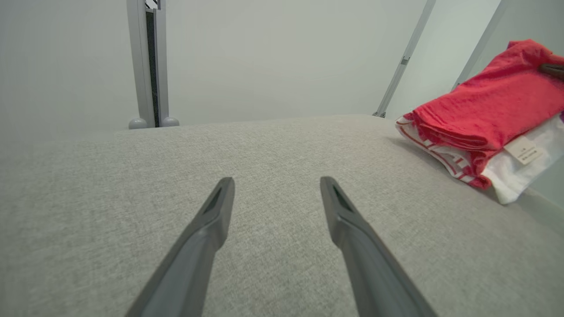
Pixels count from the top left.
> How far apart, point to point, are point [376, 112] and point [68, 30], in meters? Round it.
Roughly 1.12 m
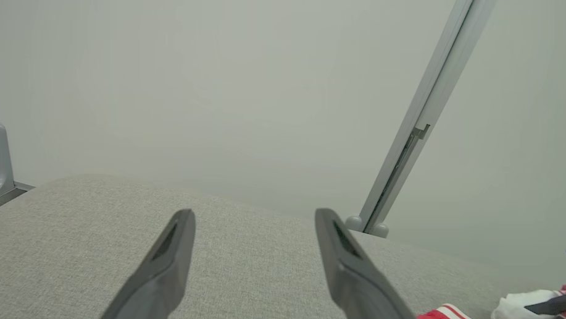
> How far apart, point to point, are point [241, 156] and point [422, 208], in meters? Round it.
Roughly 0.47 m
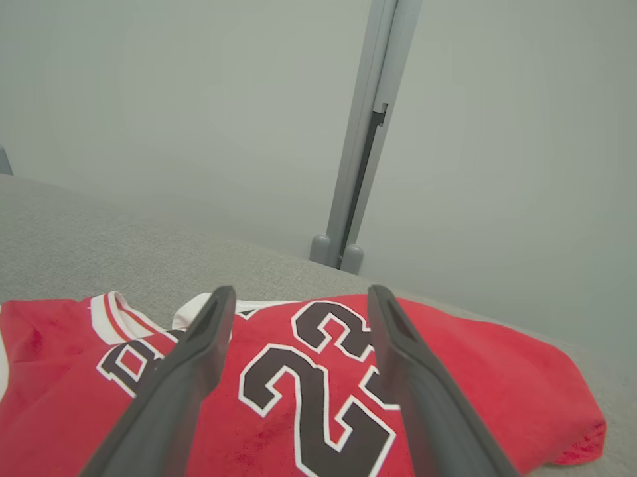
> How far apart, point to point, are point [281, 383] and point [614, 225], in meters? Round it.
Roughly 0.60 m
